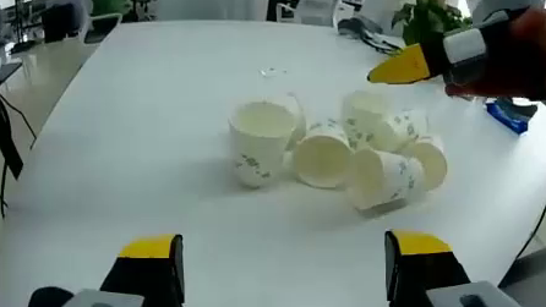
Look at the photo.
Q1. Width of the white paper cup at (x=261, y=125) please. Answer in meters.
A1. 0.060 meters

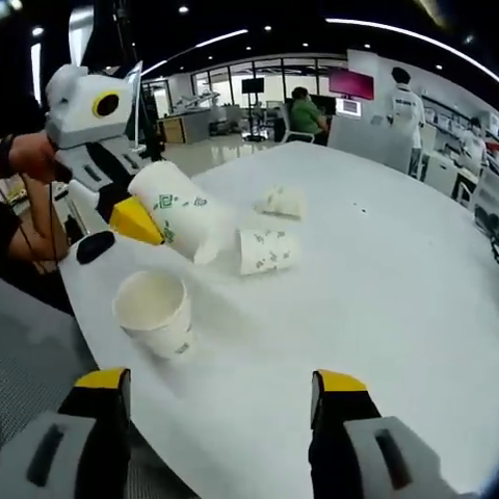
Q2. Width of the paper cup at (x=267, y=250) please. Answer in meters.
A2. 0.058 meters

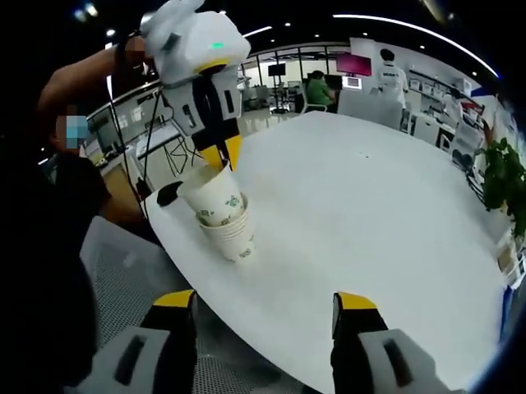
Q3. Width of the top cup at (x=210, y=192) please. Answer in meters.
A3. 0.065 meters

